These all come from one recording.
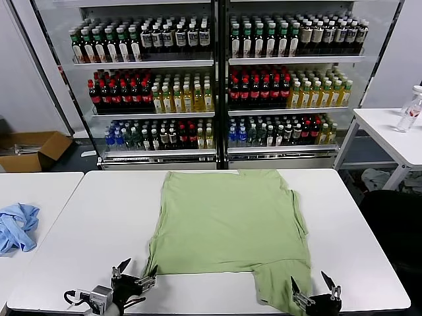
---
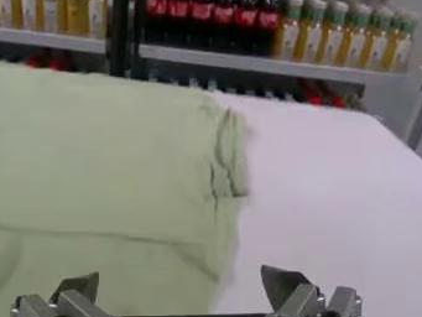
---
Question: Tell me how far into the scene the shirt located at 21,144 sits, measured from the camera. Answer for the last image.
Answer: 0.41 m

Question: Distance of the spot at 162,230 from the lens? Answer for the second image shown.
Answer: 0.32 m

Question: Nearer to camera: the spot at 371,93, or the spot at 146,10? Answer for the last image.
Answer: The spot at 146,10

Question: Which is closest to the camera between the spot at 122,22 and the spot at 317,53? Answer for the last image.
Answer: The spot at 122,22

